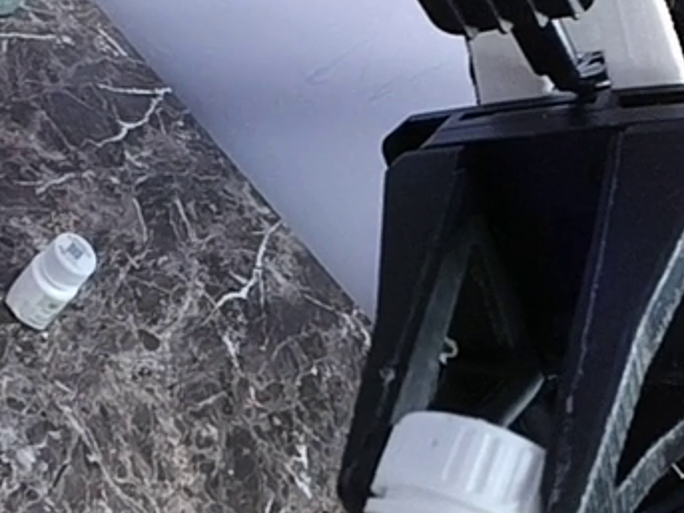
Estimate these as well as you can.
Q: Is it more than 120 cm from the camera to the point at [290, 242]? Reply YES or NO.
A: NO
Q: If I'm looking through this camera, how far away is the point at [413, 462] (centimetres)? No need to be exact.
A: 9 cm
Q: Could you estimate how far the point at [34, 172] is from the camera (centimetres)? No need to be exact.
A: 42 cm
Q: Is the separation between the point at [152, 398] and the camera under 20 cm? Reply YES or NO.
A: NO
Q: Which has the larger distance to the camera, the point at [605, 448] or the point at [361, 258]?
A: the point at [361, 258]
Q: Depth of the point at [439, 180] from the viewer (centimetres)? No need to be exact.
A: 14 cm
